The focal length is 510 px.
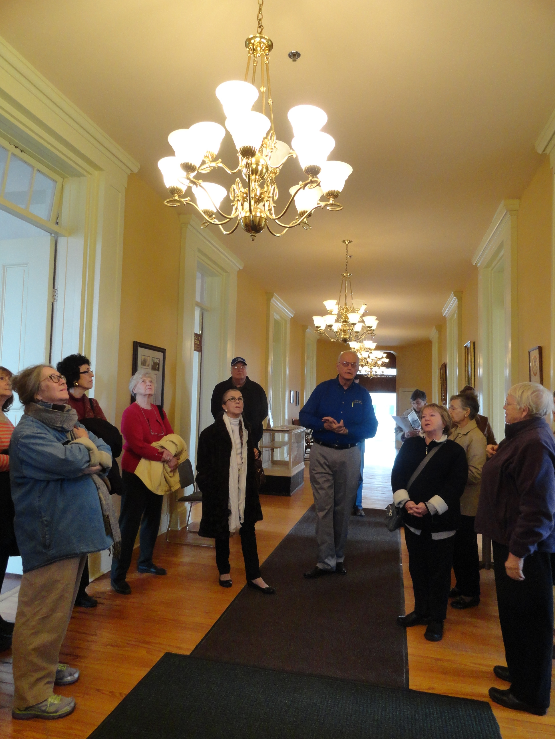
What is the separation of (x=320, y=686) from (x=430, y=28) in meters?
3.46

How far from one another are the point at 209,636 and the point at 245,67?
3.45 metres

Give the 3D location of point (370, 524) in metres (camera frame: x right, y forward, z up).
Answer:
(1.07, 5.93, -1.79)

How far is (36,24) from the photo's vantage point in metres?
2.81

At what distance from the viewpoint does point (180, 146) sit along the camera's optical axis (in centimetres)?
263

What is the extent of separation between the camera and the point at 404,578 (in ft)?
13.7

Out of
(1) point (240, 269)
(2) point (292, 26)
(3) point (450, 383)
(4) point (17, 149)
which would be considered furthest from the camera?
(3) point (450, 383)

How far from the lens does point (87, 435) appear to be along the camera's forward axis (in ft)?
8.27

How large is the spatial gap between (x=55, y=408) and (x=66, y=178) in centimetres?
251

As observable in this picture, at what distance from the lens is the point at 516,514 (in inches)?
92.6

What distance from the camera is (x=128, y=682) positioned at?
2.51 meters

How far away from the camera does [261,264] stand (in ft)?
25.3

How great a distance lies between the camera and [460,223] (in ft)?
18.9

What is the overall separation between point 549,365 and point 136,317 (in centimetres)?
348

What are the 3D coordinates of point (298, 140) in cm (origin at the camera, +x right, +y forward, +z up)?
(10, 254, 114)

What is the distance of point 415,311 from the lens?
11406 mm

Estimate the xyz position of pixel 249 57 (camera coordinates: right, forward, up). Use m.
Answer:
(-0.16, 2.91, 1.77)

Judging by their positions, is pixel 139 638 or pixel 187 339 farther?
pixel 187 339

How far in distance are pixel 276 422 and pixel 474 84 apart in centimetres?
837

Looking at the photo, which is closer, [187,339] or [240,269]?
[187,339]

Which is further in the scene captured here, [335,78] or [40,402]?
[335,78]

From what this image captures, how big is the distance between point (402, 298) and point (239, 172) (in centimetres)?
617

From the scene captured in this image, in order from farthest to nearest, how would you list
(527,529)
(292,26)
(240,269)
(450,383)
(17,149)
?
(450,383) > (240,269) > (17,149) > (292,26) > (527,529)
